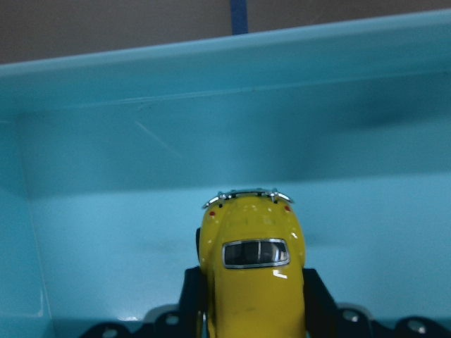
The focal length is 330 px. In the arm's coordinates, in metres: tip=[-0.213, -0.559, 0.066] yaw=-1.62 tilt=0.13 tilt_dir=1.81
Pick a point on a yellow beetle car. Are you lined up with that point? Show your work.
Yellow beetle car: at (251, 237)
Spot straight below the gripper: (251, 289)
Gap right in the image ≈ 0.000 m
Gap up in the image ≈ 0.035 m
Image right, in the arm's axes = (cos(yaw), sin(yaw)) = (cos(-1.62), sin(-1.62)) = (-0.049, -0.999)
Image up, in the arm's axes = (-sin(yaw), cos(yaw)) = (0.999, -0.049)
Move = gap right × image right + gap up × image up = 0.000 × (-0.049, -0.999) + 0.035 × (0.999, -0.049) = (0.035, -0.002) m
New position = tip + move = (-0.213, -0.559) + (0.035, -0.002) = (-0.178, -0.561) m
Length of the move = √(0.035² + (-0.002)²) = 0.035 m
Lined up (within 0.02 m)? 0.035 ≥ 0.02, so no
